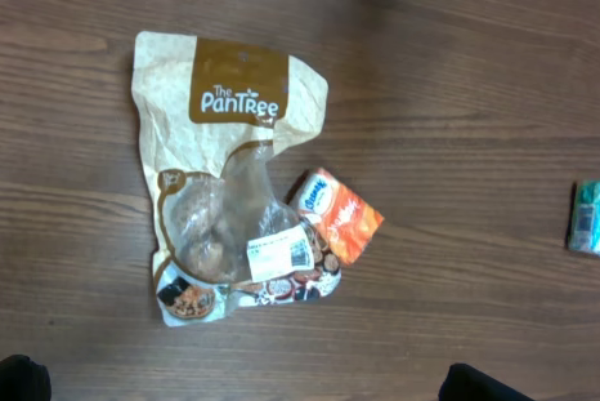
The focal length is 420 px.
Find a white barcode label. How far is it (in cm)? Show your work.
Position in the image: (280, 252)
Opposite edges: (249, 261), (309, 246)
Apparent size = √((309 − 249)² + (261 − 246)²) = 62 px
Actual size ≈ 4.6 cm
Depth = focal length × actual size ÷ apparent size = 420 × 4.6 ÷ 62 = 31.2 cm
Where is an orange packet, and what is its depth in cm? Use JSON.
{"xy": [345, 219], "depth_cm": 35.0}
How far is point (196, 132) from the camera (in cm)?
29.5
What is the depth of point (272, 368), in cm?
36.3
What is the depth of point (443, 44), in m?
0.412
